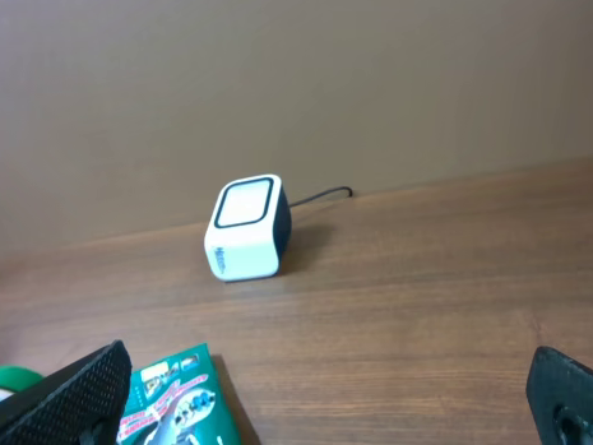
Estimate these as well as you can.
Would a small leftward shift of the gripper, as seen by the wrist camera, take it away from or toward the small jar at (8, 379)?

Toward.

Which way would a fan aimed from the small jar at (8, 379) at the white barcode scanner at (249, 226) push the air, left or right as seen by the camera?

Right.

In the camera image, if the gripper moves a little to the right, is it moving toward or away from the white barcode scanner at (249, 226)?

Away from.

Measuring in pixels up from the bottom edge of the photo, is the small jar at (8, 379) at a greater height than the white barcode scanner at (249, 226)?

No.

